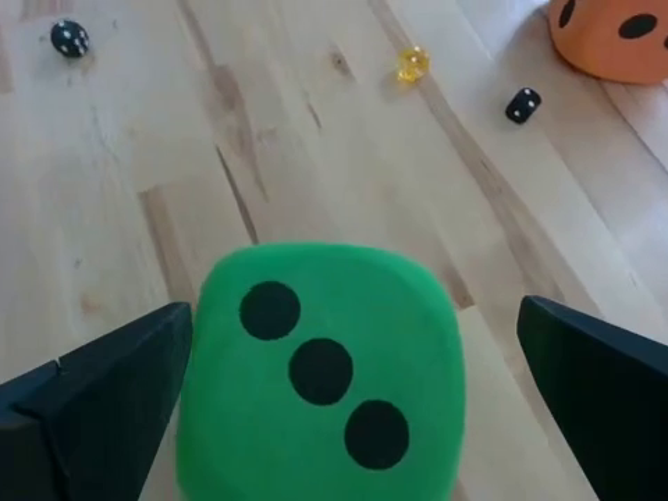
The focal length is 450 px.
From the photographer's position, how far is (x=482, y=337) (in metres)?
0.21

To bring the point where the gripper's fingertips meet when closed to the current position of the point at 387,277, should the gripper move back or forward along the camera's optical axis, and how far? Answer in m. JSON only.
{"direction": "forward", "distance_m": 0.024}

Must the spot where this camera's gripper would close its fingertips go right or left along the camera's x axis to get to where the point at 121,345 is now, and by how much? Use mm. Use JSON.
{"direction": "left", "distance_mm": 46}

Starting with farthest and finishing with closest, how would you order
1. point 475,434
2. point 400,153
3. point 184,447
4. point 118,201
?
point 400,153 → point 118,201 → point 475,434 → point 184,447

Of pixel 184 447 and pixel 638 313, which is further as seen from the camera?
pixel 638 313

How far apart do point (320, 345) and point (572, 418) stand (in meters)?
0.06

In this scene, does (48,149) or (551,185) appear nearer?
(48,149)

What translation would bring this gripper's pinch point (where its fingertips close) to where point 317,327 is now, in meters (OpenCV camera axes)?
(-0.012, 0.003, 0.016)

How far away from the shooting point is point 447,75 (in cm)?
26.7

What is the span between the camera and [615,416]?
3.12 inches

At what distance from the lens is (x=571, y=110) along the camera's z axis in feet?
0.88

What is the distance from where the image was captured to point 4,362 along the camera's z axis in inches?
7.31

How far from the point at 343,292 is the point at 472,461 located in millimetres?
113

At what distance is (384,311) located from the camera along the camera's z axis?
0.425ft

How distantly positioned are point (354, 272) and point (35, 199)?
0.17 metres

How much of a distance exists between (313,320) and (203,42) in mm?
203

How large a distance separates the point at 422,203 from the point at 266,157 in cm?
8.4

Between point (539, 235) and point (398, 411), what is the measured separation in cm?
15.3

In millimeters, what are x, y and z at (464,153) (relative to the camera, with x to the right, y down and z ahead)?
(71, -53, 249)

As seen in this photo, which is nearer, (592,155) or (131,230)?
(131,230)

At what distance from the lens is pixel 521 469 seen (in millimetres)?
193

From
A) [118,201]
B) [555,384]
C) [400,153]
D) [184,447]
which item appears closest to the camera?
[555,384]

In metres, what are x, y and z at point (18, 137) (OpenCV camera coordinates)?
(-0.160, -0.057, 0.224)

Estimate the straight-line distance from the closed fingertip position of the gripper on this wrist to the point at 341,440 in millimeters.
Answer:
32

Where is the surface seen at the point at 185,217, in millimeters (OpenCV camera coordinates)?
(-72, -16, 218)

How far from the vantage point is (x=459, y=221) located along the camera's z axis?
233 mm

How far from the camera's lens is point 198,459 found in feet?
0.37
